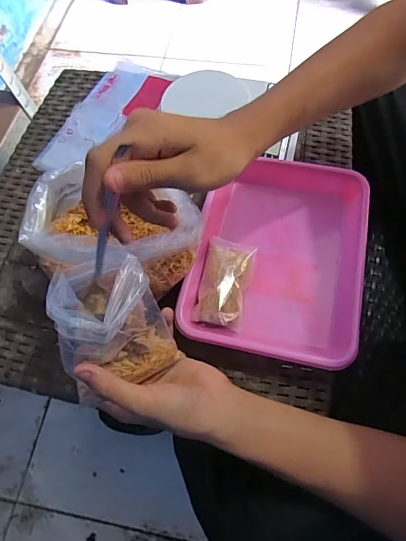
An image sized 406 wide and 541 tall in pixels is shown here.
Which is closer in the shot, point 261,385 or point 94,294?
point 94,294

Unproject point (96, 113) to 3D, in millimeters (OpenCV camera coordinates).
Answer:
(-144, -228, 525)

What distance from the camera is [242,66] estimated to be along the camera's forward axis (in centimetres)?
112.5

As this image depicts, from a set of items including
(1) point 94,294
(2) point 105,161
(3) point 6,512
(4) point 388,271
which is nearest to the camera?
(2) point 105,161

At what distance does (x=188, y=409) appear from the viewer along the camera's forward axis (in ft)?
1.020

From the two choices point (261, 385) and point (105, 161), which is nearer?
point (105, 161)

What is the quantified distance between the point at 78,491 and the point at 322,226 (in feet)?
2.254

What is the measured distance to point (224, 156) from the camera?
254 mm

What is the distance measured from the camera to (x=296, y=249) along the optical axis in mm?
439

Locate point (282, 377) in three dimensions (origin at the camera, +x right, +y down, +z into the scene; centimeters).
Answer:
(8.3, 10.1, 39.6)

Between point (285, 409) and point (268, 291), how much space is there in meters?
0.127

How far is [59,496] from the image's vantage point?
31.24 inches

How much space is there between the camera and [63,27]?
1.248 meters

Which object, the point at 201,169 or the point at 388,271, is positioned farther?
the point at 388,271

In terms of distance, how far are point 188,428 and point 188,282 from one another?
0.146 m

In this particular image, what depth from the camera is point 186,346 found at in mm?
403

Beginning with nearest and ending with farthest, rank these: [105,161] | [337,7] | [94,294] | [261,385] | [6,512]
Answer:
[105,161] → [94,294] → [261,385] → [6,512] → [337,7]

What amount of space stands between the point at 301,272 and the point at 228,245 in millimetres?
88

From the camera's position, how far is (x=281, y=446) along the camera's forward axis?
0.320 metres

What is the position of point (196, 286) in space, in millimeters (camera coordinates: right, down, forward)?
(-3, 10, 407)

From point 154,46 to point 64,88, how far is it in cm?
73.4

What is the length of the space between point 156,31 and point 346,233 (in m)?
1.076

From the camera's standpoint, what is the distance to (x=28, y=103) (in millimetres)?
758
